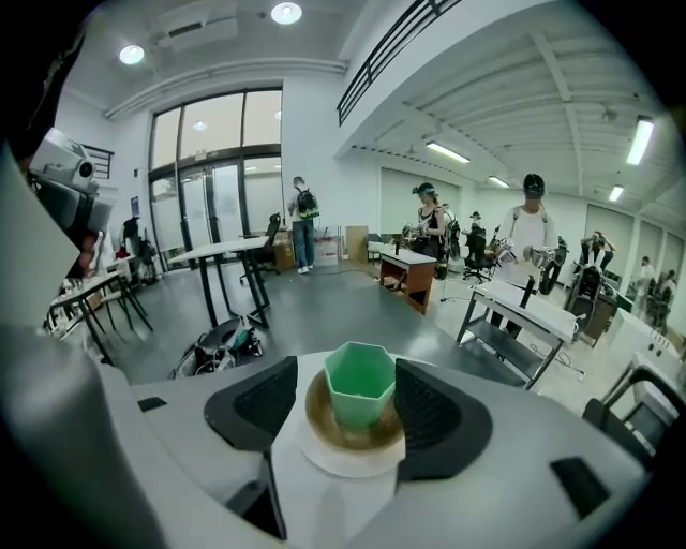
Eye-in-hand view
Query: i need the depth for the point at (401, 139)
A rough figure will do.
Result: It's about 2.59 m away.
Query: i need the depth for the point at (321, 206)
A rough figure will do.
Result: It's about 3.40 m away.
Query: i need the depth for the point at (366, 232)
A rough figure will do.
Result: It's about 3.86 m away.
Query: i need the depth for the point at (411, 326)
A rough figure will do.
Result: It's about 1.45 m away.
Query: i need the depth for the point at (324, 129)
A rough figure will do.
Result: It's about 2.75 m away.
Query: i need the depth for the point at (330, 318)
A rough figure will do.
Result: It's about 1.56 m away.
